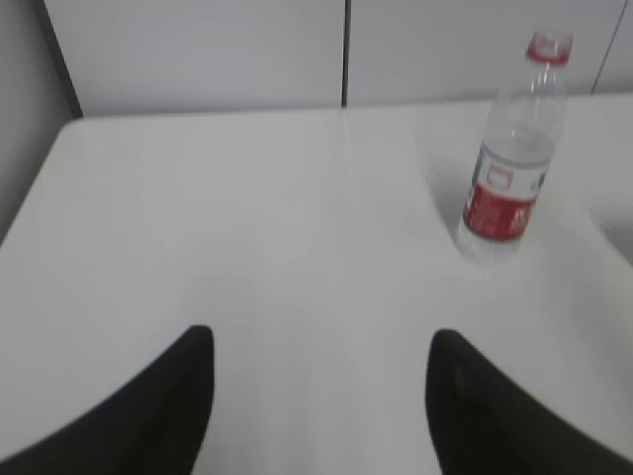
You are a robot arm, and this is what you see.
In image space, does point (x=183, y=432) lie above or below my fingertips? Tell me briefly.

Point (x=183, y=432) appears below the fingertips in the photo.

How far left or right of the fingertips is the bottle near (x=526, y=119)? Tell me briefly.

168 mm right, more or less.

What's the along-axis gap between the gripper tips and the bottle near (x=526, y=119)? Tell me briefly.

Around 305 mm forward.

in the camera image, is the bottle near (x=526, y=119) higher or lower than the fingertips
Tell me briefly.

The bottle near (x=526, y=119) is higher in the camera image.

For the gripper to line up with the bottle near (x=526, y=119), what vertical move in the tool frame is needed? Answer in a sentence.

That's 6 mm up, gripper frame.

